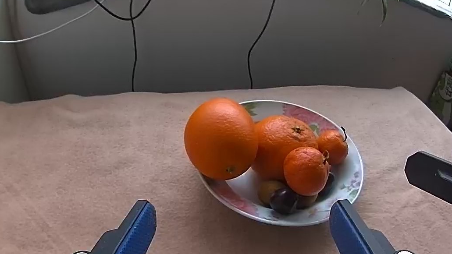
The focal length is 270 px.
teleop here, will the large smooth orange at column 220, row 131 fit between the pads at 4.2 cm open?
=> No
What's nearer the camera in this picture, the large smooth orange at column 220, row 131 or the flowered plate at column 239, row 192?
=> The large smooth orange
